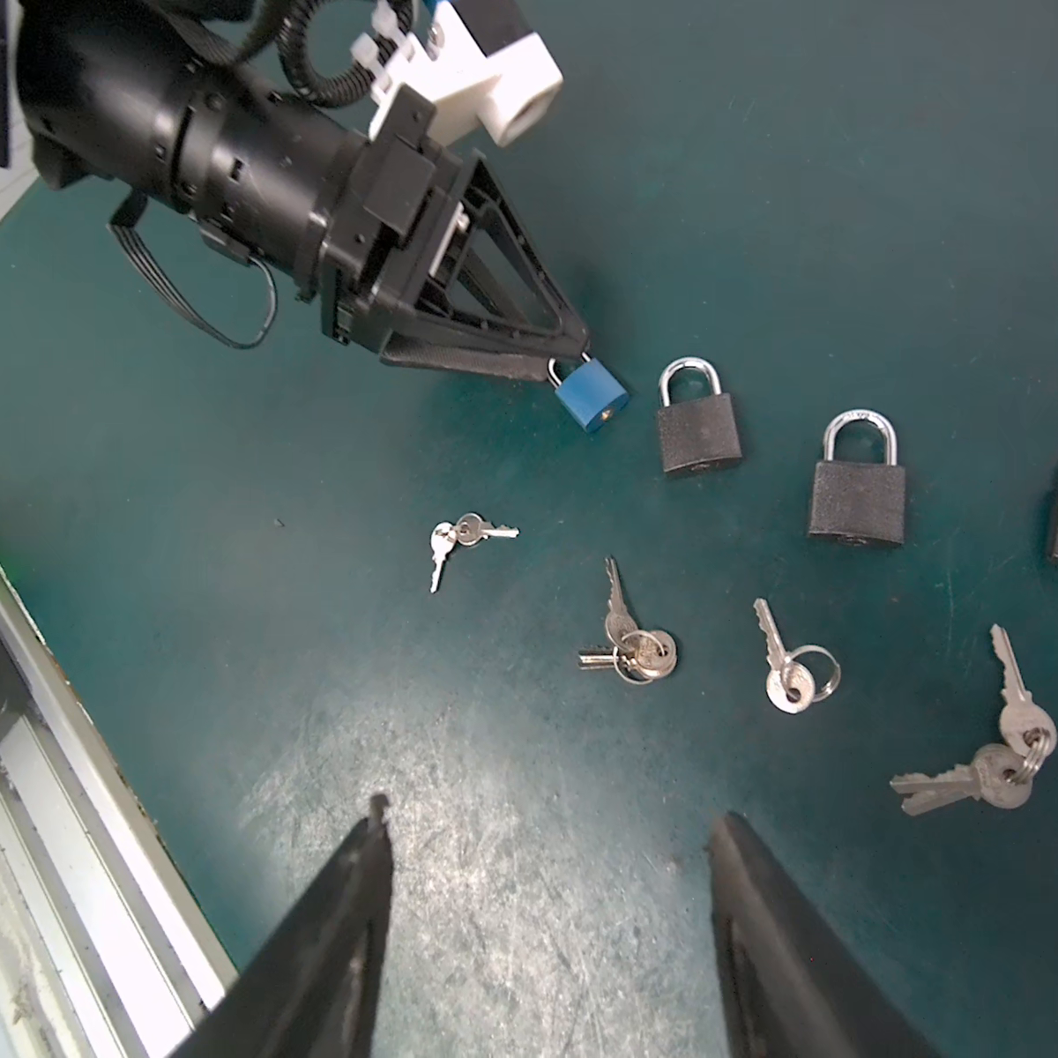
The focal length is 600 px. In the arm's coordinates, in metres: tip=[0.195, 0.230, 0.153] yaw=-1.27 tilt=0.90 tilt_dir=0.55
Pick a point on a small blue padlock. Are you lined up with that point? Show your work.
Small blue padlock: at (591, 394)
Where the gripper would land, going straight down: (656, 806)
Offset right in the image ≈ -0.015 m
Offset up in the image ≈ 0.158 m
Image right, in the arm's axes = (cos(yaw), sin(yaw)) = (cos(-1.27), sin(-1.27)) = (0.296, -0.955)
Image up, in the arm's axes = (-sin(yaw), cos(yaw)) = (0.955, 0.296)
Move = offset right · image right + offset up · image up = -0.015 · (0.296, -0.955) + 0.158 · (0.955, 0.296) = (0.146, 0.061) m
Goal = tip + move = (0.195, 0.230) + (0.146, 0.061) = (0.341, 0.291) m
Length of the move = √(0.146² + 0.061²) = 0.158 m
Lined up (within 0.02 m)? 0.158 ≥ 0.02, so no
